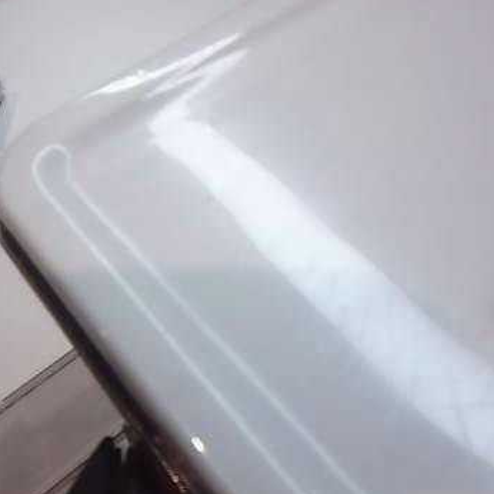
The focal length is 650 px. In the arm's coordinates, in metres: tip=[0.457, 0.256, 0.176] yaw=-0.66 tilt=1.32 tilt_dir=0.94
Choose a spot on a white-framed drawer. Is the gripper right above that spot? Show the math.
White-framed drawer: at (364, 200)
Going straight down, the gripper lands at: (125, 466)
Offset right in the image ≈ 0.039 m
Offset up in the image ≈ 0.034 m
Image right, in the arm's axes = (cos(yaw), sin(yaw)) = (cos(-0.66), sin(-0.66)) = (0.790, -0.613)
Image up, in the arm's axes = (-sin(yaw), cos(yaw)) = (0.613, 0.790)
Move = offset right × image right + offset up × image up = 0.039 × (0.790, -0.613) + 0.034 × (0.613, 0.790) = (0.052, 0.003) m
New position = tip + move = (0.457, 0.256) + (0.052, 0.003) = (0.509, 0.259) m
Length of the move = √(0.052² + 0.003²) = 0.052 m
Lined up (within 0.02 m)? 0.052 ≥ 0.02, so no
